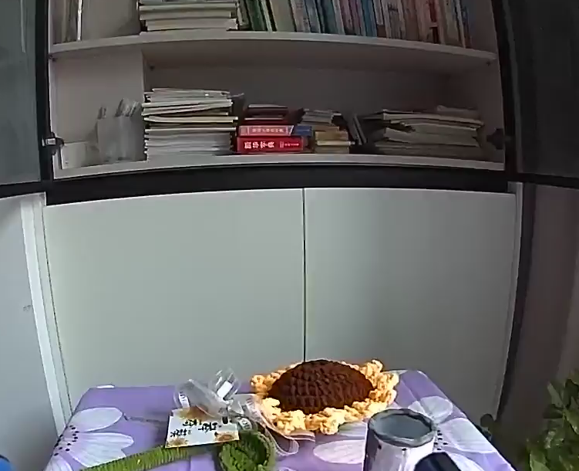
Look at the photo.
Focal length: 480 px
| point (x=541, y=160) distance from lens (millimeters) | 956 |
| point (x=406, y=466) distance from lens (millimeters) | 415 |
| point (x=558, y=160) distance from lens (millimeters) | 898 |
